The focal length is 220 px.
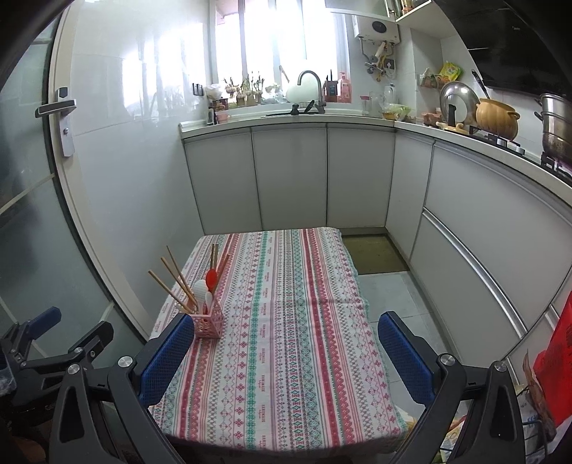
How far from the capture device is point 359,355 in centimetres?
45.4

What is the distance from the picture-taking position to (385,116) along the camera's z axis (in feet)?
3.881

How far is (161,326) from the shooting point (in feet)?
1.744

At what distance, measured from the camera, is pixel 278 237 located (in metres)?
0.889

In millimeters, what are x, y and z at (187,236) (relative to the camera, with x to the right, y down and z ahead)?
(-569, -84, 1165)

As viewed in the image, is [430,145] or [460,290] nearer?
[460,290]

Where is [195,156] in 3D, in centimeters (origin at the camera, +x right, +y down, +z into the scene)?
(-52.7, -54.7, 110.6)

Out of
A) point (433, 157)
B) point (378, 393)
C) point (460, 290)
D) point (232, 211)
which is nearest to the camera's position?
point (378, 393)

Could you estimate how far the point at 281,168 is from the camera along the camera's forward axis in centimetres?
116.5

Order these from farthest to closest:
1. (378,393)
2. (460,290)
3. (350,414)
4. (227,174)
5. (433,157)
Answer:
(227,174), (433,157), (460,290), (378,393), (350,414)

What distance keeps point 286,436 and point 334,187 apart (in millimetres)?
1201

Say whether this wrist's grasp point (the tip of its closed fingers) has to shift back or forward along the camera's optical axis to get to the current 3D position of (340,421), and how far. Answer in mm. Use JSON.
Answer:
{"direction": "forward", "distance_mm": 202}

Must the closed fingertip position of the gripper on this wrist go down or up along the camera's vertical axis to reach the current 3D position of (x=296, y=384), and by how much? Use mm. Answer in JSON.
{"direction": "down", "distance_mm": 249}

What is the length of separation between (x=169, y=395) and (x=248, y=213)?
1110 mm

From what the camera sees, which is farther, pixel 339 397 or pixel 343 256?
pixel 343 256

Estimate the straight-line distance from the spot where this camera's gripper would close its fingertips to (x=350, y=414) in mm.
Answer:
383

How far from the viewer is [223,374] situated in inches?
17.03

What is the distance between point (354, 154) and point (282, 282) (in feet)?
2.824

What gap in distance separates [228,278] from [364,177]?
0.956 m

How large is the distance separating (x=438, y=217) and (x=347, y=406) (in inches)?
31.31

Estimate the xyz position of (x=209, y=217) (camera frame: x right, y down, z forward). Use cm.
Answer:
(-49.7, -21.7, 133.8)

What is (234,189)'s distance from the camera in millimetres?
1233

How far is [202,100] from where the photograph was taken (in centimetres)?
123.2

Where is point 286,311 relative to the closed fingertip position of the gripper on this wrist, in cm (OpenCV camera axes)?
(-0.4, 12.5, 45.1)

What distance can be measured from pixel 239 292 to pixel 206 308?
16.6 centimetres

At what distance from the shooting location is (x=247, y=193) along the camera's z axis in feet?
4.103

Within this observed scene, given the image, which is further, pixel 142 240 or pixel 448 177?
pixel 142 240
